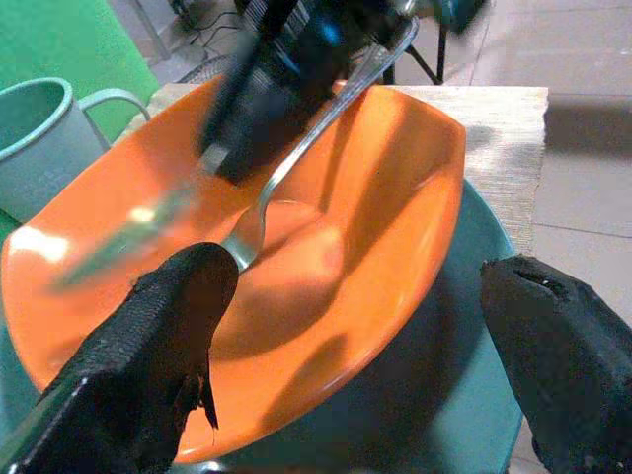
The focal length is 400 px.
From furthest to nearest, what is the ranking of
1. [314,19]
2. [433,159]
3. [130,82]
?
[130,82], [433,159], [314,19]

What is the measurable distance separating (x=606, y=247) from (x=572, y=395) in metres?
1.008

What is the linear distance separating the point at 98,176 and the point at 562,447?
21.9 centimetres

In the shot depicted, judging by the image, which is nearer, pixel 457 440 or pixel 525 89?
pixel 457 440

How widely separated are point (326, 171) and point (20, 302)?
0.485ft

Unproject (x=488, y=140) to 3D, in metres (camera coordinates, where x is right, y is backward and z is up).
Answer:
(0.111, -0.265, 0.064)

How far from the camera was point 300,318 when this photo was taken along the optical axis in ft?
0.600

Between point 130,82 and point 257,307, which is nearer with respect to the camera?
point 257,307

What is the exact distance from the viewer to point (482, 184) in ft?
0.804

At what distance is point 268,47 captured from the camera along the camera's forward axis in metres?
0.118

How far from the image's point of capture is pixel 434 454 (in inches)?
5.71

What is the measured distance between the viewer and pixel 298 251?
208 millimetres

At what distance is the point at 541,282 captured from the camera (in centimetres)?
7.8

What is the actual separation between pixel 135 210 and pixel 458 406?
183 mm

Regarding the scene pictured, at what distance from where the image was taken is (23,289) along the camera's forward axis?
16.0 centimetres

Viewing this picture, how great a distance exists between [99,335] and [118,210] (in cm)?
16.9

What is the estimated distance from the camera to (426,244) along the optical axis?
0.138 metres

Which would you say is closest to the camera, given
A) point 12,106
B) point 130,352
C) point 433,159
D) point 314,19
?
point 130,352

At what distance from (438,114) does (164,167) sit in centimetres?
14.7

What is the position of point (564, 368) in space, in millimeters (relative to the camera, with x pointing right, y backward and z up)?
(41, -68, -22)

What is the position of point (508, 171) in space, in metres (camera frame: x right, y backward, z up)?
(0.115, -0.245, 0.041)

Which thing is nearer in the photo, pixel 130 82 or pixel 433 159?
pixel 433 159

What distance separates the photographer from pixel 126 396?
58mm
